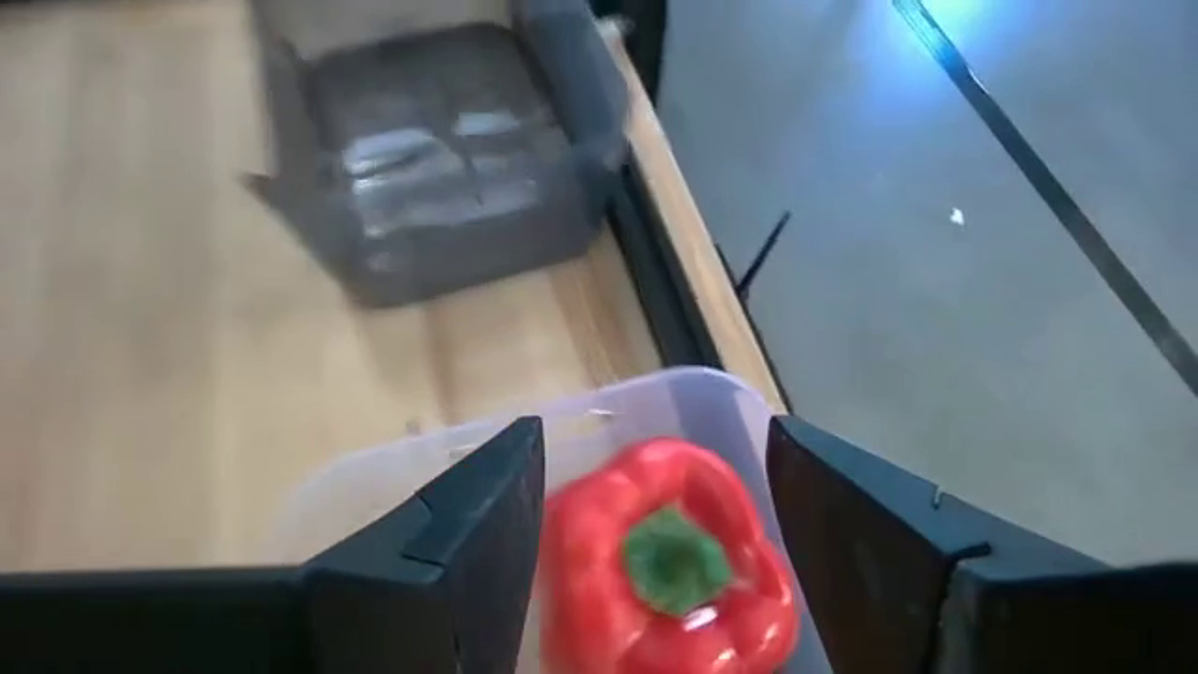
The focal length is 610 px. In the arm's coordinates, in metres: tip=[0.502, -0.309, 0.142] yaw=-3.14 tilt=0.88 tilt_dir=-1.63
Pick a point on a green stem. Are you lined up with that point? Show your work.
Green stem: pixel (667, 560)
Where the gripper would land if lowered vertically: (632, 521)
Offset right in the image ≈ 0.008 m
Offset up in the image ≈ -0.011 m
Image right, in the arm's axes = (cos(yaw), sin(yaw)) = (cos(-3.14), sin(-3.14)) = (-1.000, -0.002)
Image up, in the arm's axes = (-sin(yaw), cos(yaw)) = (0.002, -1.000)
Move = offset right × image right + offset up × image up = 0.008 × (-1.000, -0.002) + (-0.011) × (0.002, -1.000) = (-0.008, 0.011) m
Goal = tip + move = (0.502, -0.309) + (-0.008, 0.011) = (0.494, -0.298) m
Length of the move = √((-0.008)² + 0.011²) = 0.014 m
Lined up (within 0.02 m)? 0.014 < 0.02, so yes
